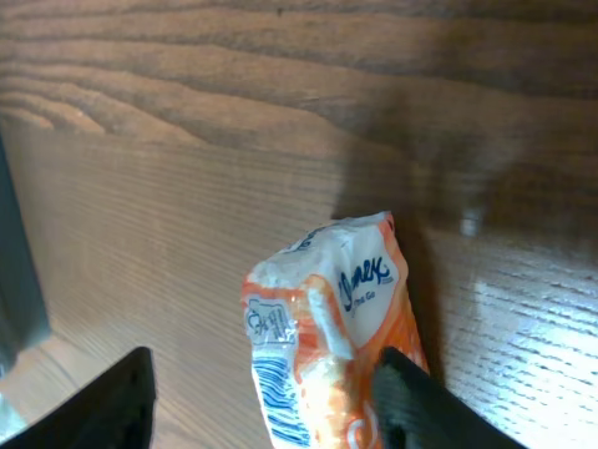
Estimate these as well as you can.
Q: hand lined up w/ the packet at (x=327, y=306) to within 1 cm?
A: nope
